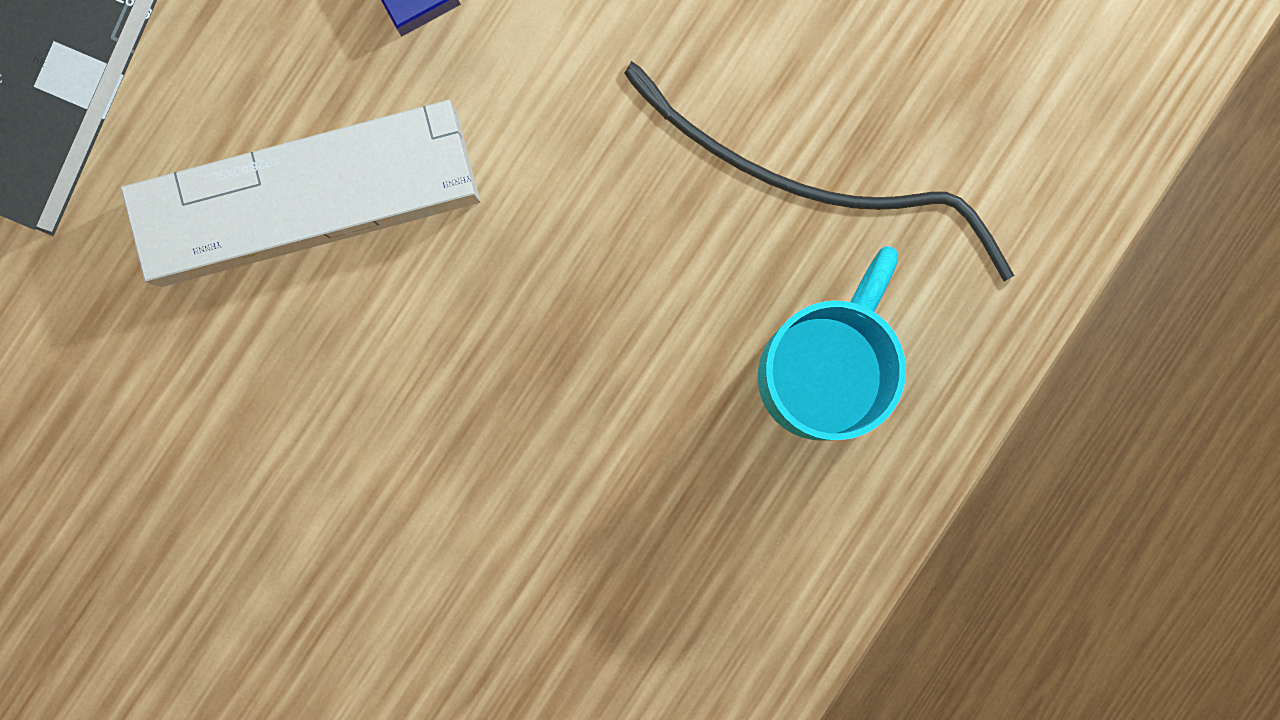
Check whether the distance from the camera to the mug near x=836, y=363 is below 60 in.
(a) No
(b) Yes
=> b
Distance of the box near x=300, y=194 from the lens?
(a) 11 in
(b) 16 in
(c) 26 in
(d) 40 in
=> d
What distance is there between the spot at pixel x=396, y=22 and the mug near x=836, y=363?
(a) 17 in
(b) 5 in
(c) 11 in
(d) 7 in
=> c
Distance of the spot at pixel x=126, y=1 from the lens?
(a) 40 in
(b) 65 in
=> a
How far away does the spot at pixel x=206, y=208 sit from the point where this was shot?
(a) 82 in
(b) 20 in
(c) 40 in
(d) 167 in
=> c
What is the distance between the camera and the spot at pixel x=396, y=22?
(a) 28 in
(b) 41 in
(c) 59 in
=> b
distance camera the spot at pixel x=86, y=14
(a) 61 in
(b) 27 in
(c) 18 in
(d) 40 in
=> d
